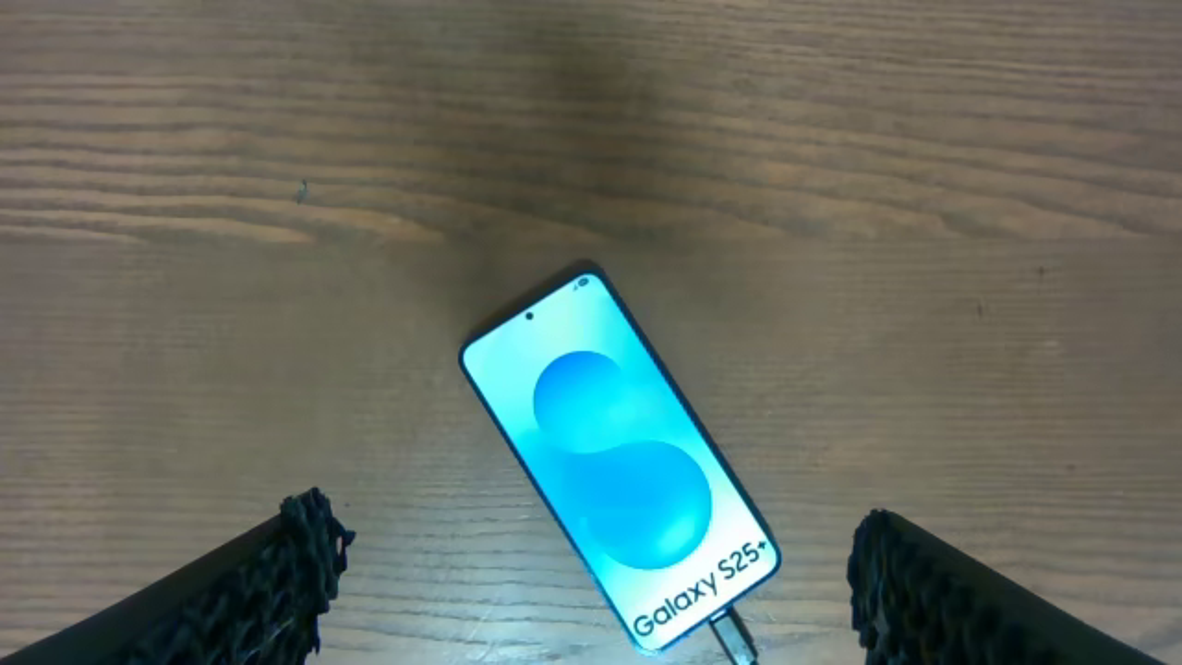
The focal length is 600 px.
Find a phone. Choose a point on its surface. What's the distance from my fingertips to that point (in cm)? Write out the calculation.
Where the fingertips would meet: pixel (590, 545), depth ≈ 9.5 cm
Phone: pixel (647, 499), depth ≈ 25.9 cm
Ahead = object depth - fingertip depth = 25.9 - 9.5 = 16.4 cm
Right of the fingertips ≈ 2.3 cm
Down from the fingertips ≈ 3.8 cm
Straight-line distance = √(ahead² + right² + down²) = √(16.4² + 2.3² + 3.8²) = 17.0 cm
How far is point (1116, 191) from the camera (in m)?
0.299
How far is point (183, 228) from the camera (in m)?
0.270
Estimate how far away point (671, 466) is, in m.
0.260
